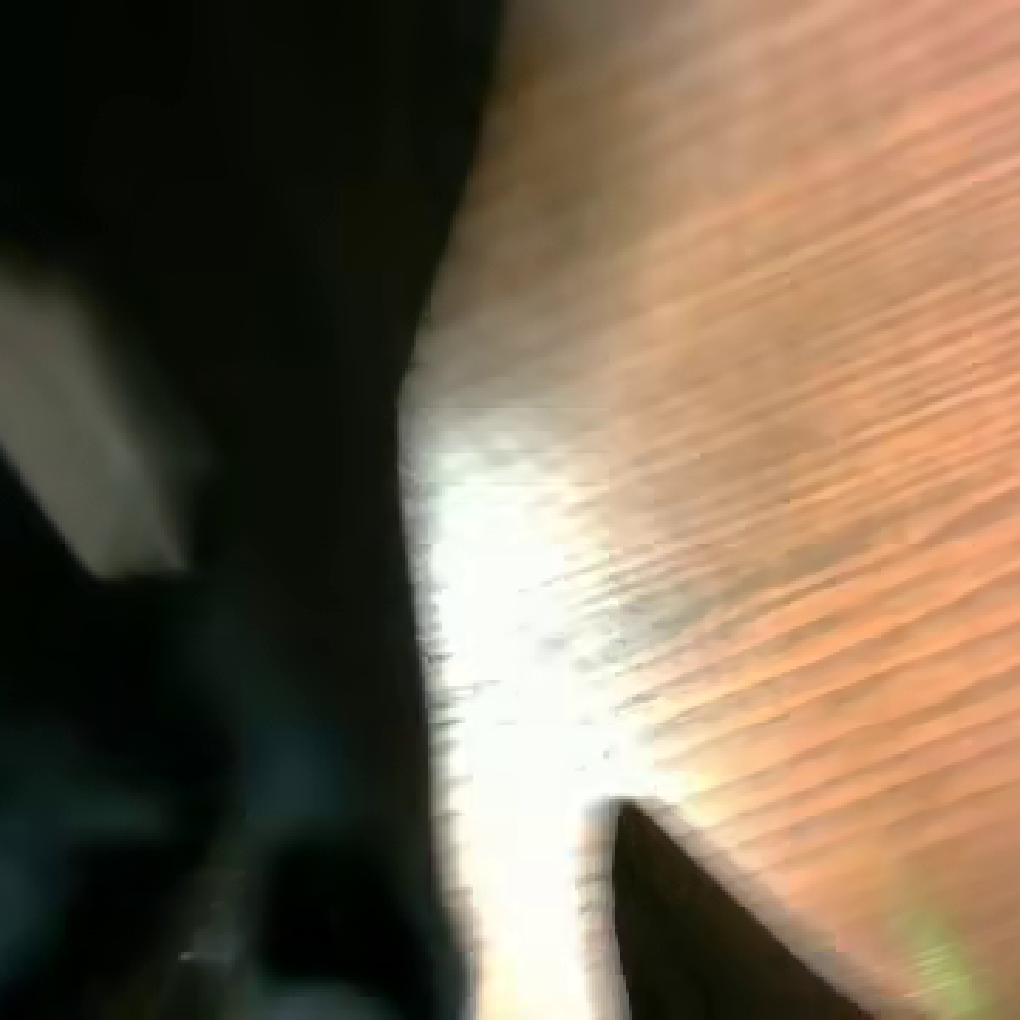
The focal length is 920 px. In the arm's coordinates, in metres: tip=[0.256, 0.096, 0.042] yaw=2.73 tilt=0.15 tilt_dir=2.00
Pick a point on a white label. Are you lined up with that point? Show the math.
White label: pixel (46, 426)
Spot straight below the gripper: (386, 588)
Error right in the picture ≈ -0.042 m
Error up in the picture ≈ 0.028 m
Picture right, in the arm's axes = (cos(yaw), sin(yaw)) = (cos(2.73), sin(2.73)) = (-0.916, 0.400)
Picture up, in the arm's axes = (-sin(yaw), cos(yaw)) = (-0.400, -0.916)
Move = error right * picture right + error up * picture up = -0.042 * (-0.916, 0.400) + 0.028 * (-0.400, -0.916) = (0.027, -0.042) m
New position = tip + move = (0.256, 0.096) + (0.027, -0.042) = (0.283, 0.054) m
Length of the move = sqrt(0.027^2 + (-0.042)^2) = 0.050 m
Lined up (within 0.02 m)? 0.050 >= 0.02, so no
